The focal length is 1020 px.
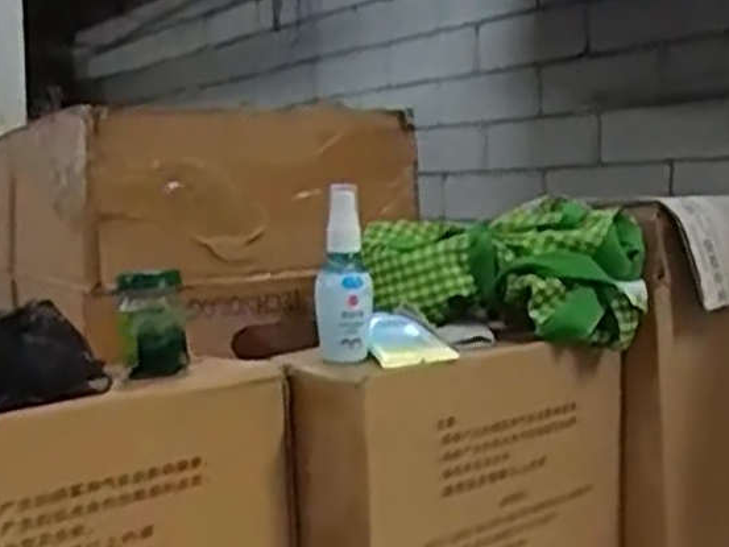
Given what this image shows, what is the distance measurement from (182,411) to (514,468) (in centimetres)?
25.8

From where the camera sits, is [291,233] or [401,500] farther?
[291,233]

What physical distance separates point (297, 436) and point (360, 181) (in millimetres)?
332

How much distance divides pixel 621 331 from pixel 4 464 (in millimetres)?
448

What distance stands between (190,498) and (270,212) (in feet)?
1.137

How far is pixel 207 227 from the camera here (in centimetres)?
88.7

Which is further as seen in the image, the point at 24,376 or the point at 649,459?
the point at 649,459

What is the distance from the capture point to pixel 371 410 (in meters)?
0.634

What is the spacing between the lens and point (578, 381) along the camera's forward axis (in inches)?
31.28

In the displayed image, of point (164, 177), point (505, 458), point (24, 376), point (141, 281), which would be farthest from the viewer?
point (164, 177)

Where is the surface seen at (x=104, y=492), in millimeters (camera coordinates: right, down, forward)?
(-152, 128, 598)

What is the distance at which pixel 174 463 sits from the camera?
631mm

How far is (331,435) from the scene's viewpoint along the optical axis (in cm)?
65.3

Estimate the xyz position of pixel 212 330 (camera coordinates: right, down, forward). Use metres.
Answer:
(-0.132, 0.049, 0.884)

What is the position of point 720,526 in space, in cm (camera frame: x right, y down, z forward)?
(29.3, 20.8, 83.7)

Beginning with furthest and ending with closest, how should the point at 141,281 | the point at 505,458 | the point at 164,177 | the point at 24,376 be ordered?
the point at 164,177
the point at 505,458
the point at 141,281
the point at 24,376

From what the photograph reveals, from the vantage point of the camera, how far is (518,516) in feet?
2.492

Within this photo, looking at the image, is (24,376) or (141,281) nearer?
(24,376)

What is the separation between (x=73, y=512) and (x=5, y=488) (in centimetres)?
4.6

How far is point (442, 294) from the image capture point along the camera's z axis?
806mm

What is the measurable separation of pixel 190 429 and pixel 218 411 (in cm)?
2.2

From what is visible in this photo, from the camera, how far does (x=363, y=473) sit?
2.098ft

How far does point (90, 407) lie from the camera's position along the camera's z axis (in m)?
0.598
